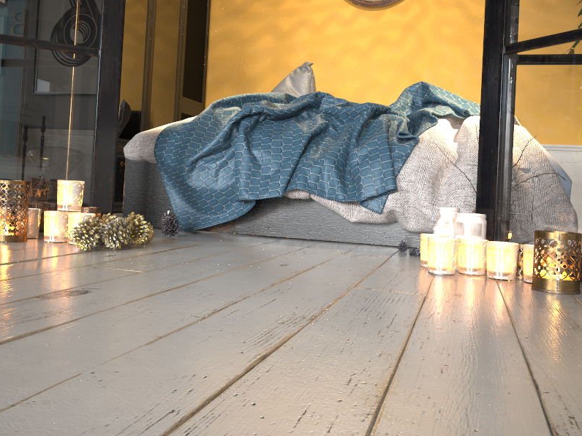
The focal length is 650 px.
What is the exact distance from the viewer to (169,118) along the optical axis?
4.46 m

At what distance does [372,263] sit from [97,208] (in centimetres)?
96

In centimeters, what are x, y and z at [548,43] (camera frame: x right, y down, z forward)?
(71, -48, 179)

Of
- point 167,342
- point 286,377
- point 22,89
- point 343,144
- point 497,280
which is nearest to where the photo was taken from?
point 286,377

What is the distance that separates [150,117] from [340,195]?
2132mm

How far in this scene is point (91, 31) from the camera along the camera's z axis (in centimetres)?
224

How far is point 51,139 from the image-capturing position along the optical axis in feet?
7.23

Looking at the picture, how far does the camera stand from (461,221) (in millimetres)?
1867

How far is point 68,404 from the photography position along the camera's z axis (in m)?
0.61

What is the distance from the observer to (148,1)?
4025 millimetres

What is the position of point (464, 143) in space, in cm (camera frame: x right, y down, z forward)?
(68, -29, 256)

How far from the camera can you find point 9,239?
1915 millimetres

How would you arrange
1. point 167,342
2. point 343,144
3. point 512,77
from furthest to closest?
point 343,144 > point 512,77 > point 167,342

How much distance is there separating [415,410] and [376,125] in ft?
6.62

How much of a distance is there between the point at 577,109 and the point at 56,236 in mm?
1529

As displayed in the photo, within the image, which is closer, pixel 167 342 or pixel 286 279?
pixel 167 342

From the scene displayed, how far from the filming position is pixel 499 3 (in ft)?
6.35

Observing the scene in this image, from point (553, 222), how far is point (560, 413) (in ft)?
3.95

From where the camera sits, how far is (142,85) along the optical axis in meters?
4.04

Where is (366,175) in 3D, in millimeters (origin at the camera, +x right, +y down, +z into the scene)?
(282, -159, 2423)

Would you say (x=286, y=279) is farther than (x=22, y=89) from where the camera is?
No

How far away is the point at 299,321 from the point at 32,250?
40.5 inches

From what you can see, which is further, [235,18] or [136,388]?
[235,18]
